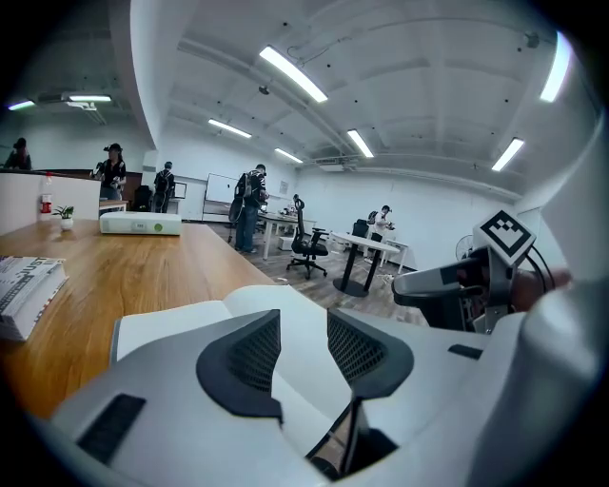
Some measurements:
The surface at (325, 129) is how far from the surface at (383, 271)?
Approx. 395 cm
Please report the distance between the lens and the surface at (378, 238).
Approx. 356 cm
Of the surface at (383, 271) and the surface at (280, 229), which lies nearer to the camera?
The surface at (383, 271)
what depth is the surface at (325, 129) at
Approx. 333 cm
the depth at the surface at (355, 216)?
Approx. 458 cm
